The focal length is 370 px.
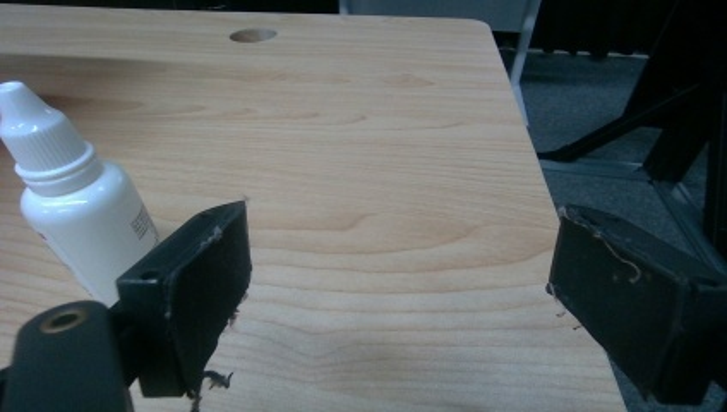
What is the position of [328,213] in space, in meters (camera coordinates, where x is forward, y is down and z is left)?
(0.185, 0.004, 0.017)

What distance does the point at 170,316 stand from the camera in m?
0.062

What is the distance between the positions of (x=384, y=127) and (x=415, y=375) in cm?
16.4

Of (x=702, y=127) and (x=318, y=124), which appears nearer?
(x=318, y=124)

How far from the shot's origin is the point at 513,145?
233 mm

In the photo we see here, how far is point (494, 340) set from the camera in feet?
0.442

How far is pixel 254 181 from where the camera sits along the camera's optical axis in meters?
0.205

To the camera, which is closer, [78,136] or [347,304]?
[78,136]

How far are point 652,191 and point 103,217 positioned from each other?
1419 mm

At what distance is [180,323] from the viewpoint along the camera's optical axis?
6.5cm

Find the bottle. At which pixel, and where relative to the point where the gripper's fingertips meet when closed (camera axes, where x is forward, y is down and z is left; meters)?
(74, 206), offset (0.003, -0.006, 0.099)

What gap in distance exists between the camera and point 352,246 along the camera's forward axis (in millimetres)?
169

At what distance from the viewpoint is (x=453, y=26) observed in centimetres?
41.3

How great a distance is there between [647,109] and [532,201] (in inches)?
47.25

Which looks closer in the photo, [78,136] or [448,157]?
[78,136]

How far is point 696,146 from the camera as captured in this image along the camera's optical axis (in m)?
1.097

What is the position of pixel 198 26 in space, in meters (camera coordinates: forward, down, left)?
(0.419, -0.202, 0.186)

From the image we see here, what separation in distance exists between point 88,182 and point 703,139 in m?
1.462
